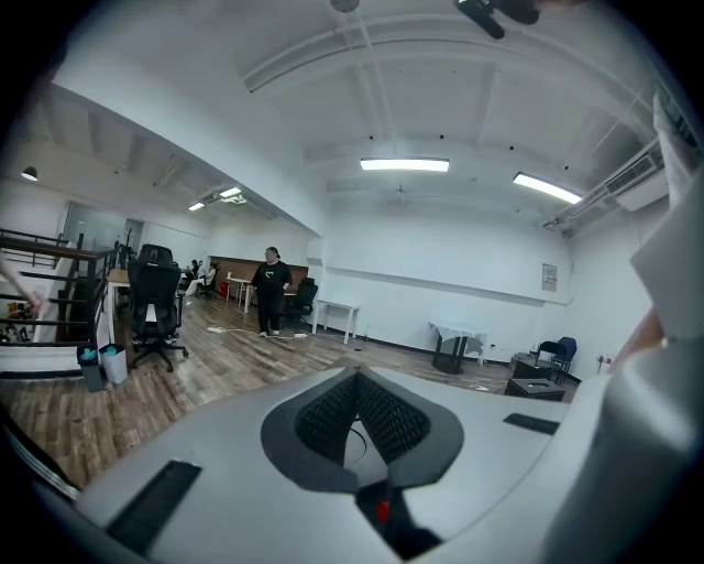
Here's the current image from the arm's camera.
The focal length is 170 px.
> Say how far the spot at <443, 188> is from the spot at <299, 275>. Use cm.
About 414.3 cm.
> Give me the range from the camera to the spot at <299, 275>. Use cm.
About 448.1 cm.
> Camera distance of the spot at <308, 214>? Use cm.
About 336.9 cm.
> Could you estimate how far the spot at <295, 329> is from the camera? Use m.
About 3.686 m.
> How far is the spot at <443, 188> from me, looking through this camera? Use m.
About 3.021 m.
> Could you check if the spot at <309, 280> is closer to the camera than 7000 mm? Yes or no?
Yes.
